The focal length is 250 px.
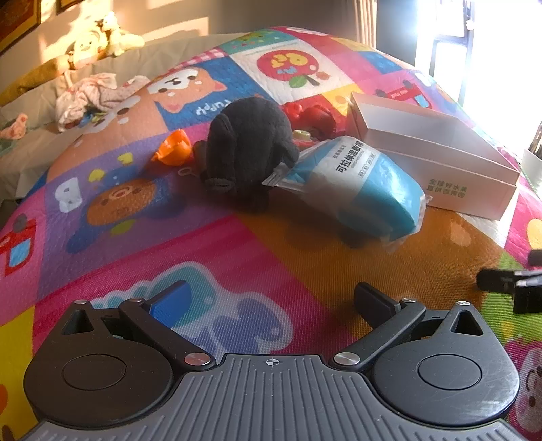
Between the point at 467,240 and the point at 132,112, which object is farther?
the point at 132,112

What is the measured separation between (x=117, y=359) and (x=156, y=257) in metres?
0.129

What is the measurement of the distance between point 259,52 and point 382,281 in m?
0.524

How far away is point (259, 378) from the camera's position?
54mm

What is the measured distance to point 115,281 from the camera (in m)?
0.153

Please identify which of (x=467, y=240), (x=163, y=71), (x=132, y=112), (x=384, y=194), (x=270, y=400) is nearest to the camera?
(x=270, y=400)

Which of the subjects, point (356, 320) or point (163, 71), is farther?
point (163, 71)

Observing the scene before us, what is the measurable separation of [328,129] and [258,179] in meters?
0.184

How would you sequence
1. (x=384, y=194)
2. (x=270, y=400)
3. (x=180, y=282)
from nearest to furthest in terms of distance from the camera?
(x=270, y=400), (x=180, y=282), (x=384, y=194)

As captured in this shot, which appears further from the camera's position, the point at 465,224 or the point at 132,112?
the point at 132,112

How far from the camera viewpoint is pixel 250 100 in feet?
0.588

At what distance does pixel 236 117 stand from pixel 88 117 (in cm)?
103.4

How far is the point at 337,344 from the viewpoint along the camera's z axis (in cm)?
12.7

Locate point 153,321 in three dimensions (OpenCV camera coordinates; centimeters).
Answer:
(-4.2, 3.4, 7.8)

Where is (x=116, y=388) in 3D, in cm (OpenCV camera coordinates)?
(-3.7, 3.9, 4.3)

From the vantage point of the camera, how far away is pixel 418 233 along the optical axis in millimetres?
196

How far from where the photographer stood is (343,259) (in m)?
0.177

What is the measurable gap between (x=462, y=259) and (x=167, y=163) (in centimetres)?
32.0

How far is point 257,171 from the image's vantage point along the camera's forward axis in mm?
187

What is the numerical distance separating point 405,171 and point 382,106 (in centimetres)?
18.8

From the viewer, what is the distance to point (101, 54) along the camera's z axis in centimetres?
91.0

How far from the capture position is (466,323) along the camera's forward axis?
0.072 metres

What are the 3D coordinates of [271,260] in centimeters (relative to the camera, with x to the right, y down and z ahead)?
(0.0, 2.6, 17.5)
